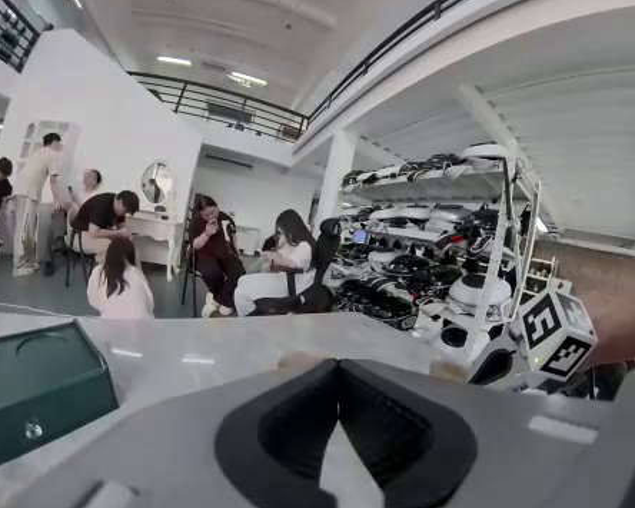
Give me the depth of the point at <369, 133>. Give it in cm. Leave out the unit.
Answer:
283.6
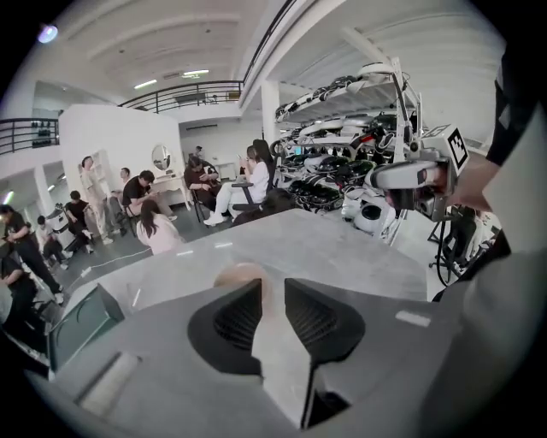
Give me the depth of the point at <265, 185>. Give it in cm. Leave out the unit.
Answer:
150.5
